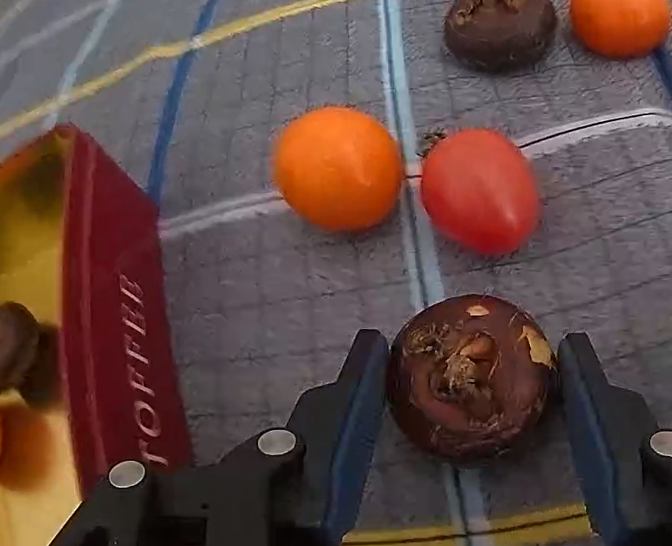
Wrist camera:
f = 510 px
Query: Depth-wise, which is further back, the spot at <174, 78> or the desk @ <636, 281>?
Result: I'd go with the spot at <174, 78>.
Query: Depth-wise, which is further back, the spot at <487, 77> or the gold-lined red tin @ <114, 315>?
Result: I'd go with the spot at <487, 77>.
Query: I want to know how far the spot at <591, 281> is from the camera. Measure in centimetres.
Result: Approximately 12.7 centimetres.
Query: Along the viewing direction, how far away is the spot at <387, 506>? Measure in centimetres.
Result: 12.3 centimetres from the camera.
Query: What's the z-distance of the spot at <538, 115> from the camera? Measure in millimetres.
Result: The depth is 152 millimetres.
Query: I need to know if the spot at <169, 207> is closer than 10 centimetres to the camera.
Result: No.
